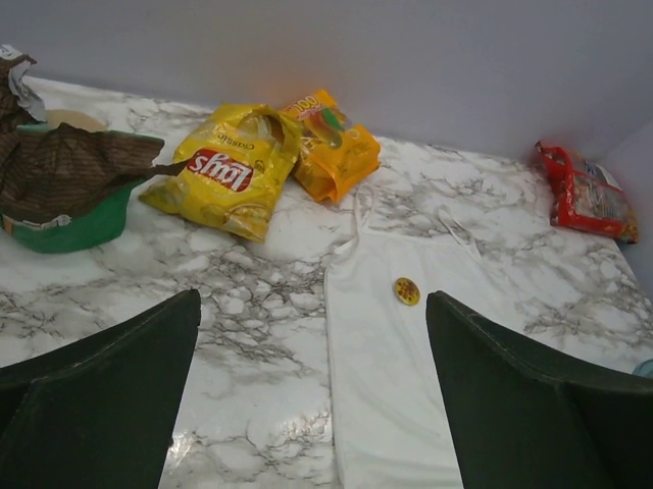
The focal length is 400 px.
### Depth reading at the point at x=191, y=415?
0.408 m.

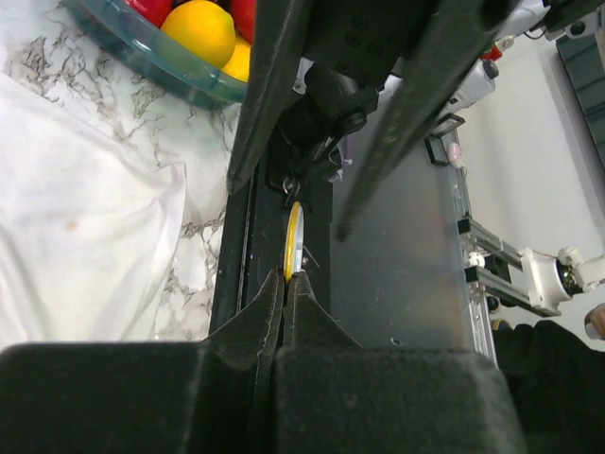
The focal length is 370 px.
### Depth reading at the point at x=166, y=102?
0.404 m.

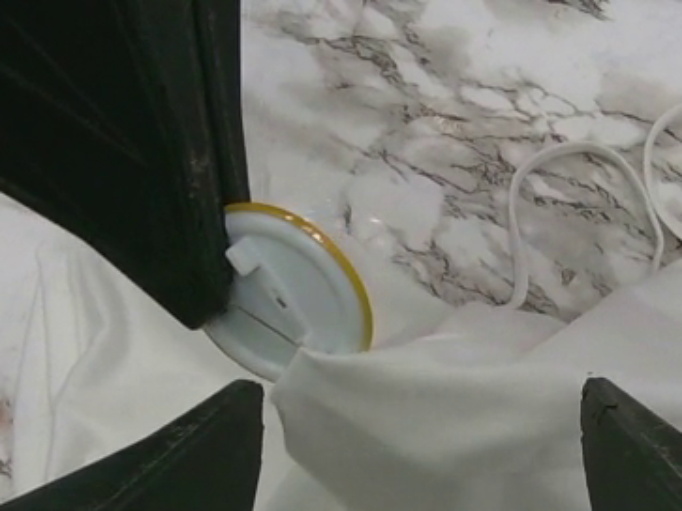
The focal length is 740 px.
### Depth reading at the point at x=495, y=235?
0.276 m.

